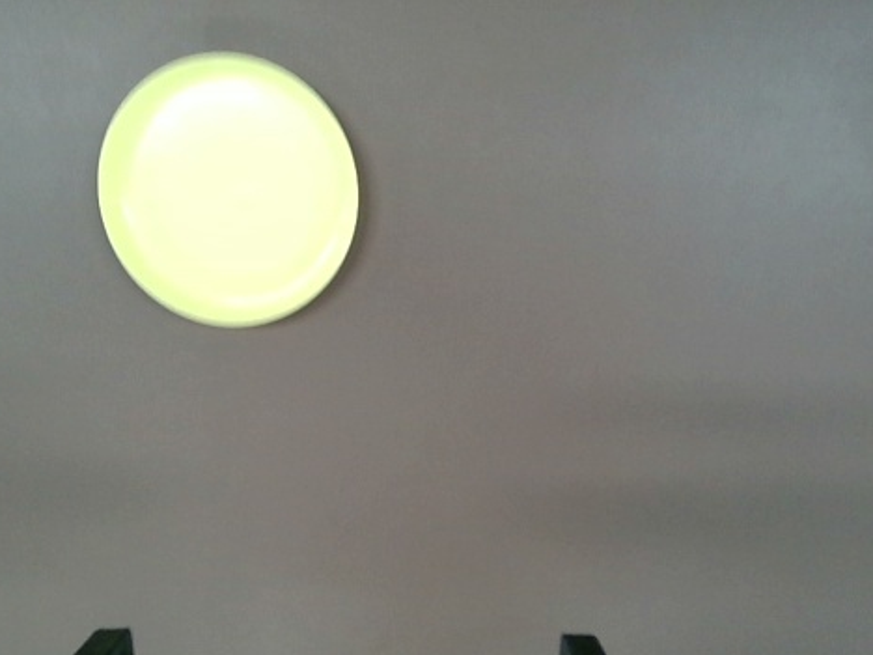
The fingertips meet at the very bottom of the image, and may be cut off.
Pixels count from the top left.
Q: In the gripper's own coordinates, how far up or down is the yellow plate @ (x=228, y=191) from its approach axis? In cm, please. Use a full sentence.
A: According to the wrist camera, the yellow plate @ (x=228, y=191) sits relative to the claw's center line at 16.0 centimeters up.
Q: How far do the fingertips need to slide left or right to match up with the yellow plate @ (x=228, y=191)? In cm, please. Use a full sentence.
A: Lining my fingers up with the yellow plate @ (x=228, y=191) takes a sideways move of 11.1 centimeters to the left.
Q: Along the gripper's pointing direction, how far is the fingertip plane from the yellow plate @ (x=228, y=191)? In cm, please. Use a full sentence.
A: Looking down the gripper's axis, the fingertips are behind the yellow plate @ (x=228, y=191) by 37.8 centimeters.
